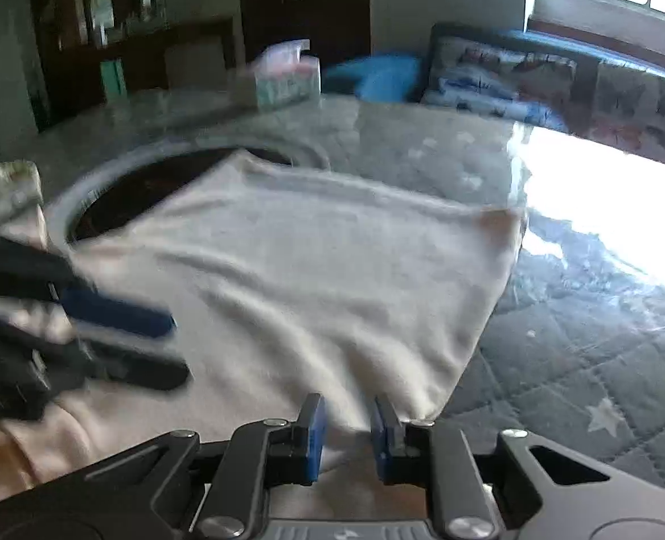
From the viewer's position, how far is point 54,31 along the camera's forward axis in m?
3.272

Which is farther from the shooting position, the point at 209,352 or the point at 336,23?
the point at 336,23

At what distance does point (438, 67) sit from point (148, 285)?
1.775 meters

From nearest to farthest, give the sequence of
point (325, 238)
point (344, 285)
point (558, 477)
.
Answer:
point (558, 477) → point (344, 285) → point (325, 238)

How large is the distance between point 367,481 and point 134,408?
11.7 centimetres

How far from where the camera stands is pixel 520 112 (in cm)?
143.1

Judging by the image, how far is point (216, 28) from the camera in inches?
90.46

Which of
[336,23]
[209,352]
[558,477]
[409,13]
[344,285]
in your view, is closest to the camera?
[558,477]

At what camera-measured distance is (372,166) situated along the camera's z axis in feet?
1.315

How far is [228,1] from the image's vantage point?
7.355 feet

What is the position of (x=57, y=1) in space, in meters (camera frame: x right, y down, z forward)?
(-2.943, -2.934, 3.076)

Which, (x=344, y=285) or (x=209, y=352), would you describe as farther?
(x=344, y=285)

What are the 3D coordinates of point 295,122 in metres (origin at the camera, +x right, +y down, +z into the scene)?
(-0.050, -0.196, 0.533)

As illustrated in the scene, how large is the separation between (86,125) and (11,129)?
4.028 metres

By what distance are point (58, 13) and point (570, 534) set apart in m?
5.151

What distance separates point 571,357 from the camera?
19.7 centimetres

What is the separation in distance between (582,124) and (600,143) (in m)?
0.108

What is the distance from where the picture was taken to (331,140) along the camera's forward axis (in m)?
0.465

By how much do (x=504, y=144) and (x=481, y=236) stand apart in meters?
0.231

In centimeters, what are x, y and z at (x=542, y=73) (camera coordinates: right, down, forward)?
(85.8, -83.6, 145.6)

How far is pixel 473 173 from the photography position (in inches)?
15.03

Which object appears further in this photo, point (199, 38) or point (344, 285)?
point (199, 38)

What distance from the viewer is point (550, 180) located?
1.219 feet
